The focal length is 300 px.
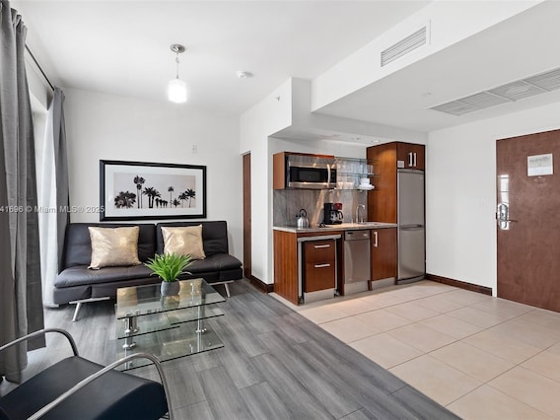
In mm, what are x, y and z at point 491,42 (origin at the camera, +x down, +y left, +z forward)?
(-1206, -1529, 2132)

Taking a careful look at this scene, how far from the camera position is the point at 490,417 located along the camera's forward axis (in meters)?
1.74

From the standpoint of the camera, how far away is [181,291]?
298 centimetres

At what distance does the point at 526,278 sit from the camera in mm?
3647

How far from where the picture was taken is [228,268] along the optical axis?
13.4 ft

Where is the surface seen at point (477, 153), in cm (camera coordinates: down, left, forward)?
(-80, -280, 419)

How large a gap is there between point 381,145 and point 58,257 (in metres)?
4.80

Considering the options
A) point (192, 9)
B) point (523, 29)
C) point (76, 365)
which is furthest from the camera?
point (192, 9)

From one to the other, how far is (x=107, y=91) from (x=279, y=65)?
2.50m

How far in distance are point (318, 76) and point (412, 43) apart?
140 centimetres

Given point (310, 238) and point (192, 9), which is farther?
point (310, 238)

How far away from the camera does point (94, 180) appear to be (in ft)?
14.2

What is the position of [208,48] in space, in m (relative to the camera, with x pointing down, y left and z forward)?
(-1.58, 0.70, 3.03)

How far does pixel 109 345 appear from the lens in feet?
9.08

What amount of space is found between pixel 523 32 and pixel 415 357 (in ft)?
8.25

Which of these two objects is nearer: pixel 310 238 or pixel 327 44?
pixel 327 44

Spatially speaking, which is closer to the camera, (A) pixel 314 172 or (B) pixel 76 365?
(B) pixel 76 365

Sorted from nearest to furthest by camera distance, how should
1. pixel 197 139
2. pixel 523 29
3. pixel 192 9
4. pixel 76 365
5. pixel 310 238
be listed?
pixel 76 365 → pixel 523 29 → pixel 192 9 → pixel 310 238 → pixel 197 139

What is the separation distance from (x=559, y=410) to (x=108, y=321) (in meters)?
3.83

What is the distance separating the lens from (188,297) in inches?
111

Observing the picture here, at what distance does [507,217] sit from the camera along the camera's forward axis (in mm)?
3847

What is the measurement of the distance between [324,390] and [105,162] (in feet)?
13.3

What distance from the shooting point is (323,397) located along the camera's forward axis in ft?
6.50
